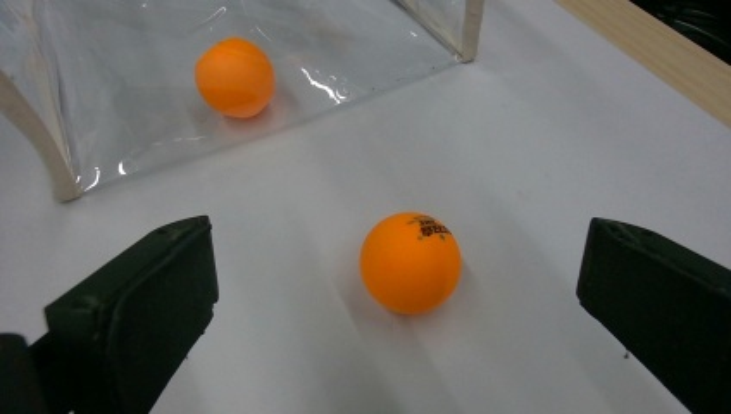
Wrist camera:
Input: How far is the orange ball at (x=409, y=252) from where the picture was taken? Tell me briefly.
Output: In this image, the depth of the orange ball at (x=409, y=252) is roughly 133 millimetres.
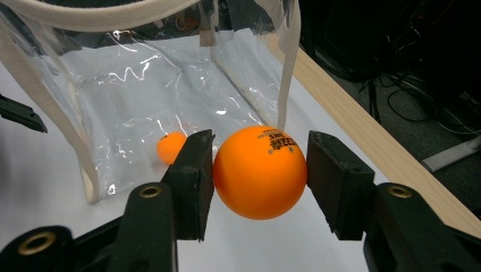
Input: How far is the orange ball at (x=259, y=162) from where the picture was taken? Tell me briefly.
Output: In this image, the depth of the orange ball at (x=259, y=162) is roughly 78 millimetres.
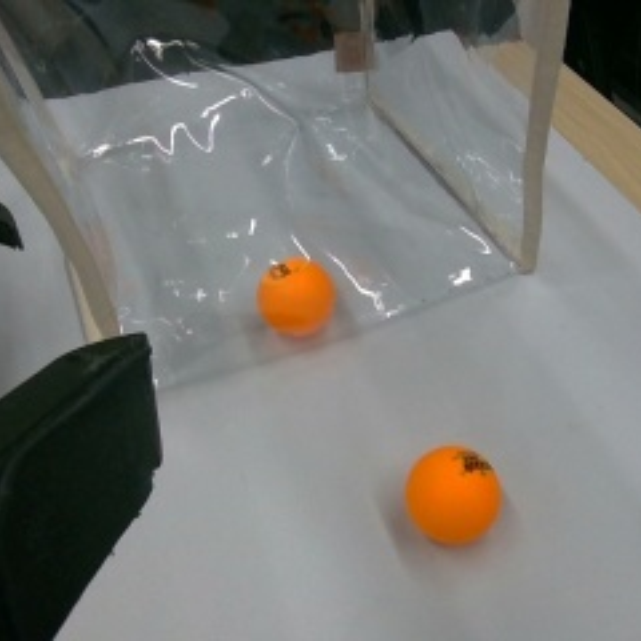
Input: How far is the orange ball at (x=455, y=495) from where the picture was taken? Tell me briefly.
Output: In this image, the depth of the orange ball at (x=455, y=495) is roughly 229 millimetres.
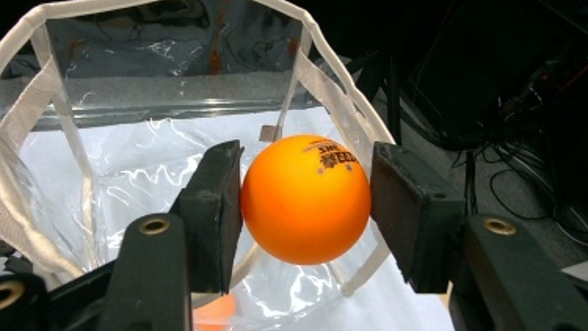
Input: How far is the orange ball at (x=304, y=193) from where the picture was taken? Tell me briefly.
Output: In this image, the depth of the orange ball at (x=304, y=193) is roughly 77 millimetres.
